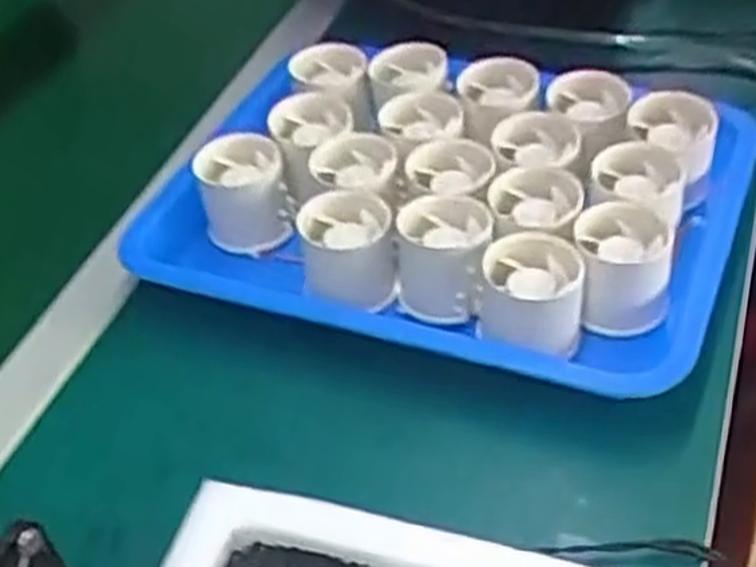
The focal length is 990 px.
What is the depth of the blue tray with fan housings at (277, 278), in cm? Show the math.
Edges: (134, 217), (700, 359)
True size ~ 34.2 cm
Apparent size = sqrt((700 - 134)**2 + (359 - 217)**2) = 584 px
Distance from the camera = focal length * true size / apparent size = 990 * 34.2 / 584 = 58.0 cm
